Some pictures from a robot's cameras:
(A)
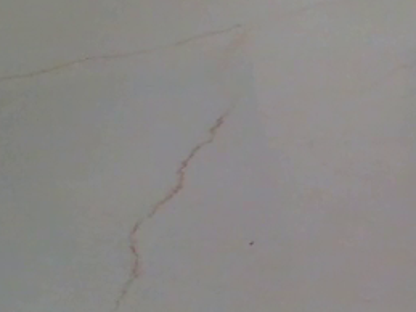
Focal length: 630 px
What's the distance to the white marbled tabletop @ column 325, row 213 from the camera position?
214 mm
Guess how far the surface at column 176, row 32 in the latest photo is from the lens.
321 mm
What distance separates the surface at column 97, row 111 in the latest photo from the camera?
284 mm
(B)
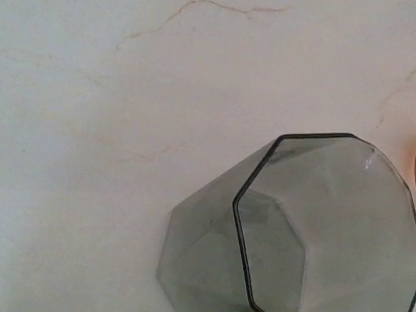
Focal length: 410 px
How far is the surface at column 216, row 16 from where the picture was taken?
272 mm
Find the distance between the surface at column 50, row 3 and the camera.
236 mm
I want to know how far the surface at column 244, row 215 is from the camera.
129 mm
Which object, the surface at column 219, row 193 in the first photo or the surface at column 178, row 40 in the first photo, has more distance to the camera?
the surface at column 178, row 40 in the first photo
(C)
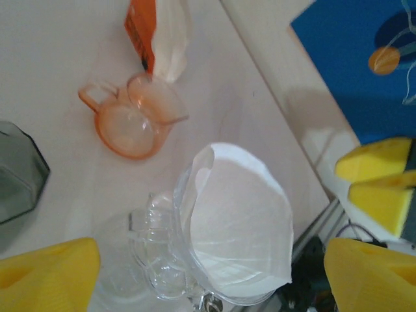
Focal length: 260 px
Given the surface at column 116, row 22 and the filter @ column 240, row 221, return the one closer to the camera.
the filter @ column 240, row 221
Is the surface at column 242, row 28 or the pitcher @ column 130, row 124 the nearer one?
the pitcher @ column 130, row 124
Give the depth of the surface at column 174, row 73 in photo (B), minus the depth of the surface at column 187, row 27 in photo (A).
-74 mm
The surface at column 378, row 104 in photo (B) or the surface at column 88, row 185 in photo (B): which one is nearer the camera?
the surface at column 88, row 185 in photo (B)
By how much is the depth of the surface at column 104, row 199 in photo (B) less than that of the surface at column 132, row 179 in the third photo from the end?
37 mm
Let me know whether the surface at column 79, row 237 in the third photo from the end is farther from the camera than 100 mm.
yes
